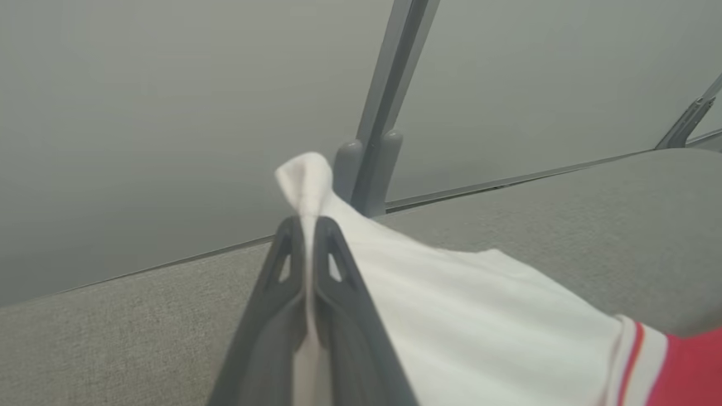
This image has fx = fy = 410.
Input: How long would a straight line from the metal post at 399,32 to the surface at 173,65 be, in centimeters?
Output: 27.1
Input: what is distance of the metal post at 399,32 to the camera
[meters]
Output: 0.496
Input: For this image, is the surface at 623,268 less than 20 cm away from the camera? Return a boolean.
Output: false
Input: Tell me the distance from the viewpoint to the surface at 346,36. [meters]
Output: 0.452
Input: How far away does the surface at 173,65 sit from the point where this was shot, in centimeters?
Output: 36.7
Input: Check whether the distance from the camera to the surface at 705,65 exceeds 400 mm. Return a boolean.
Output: true
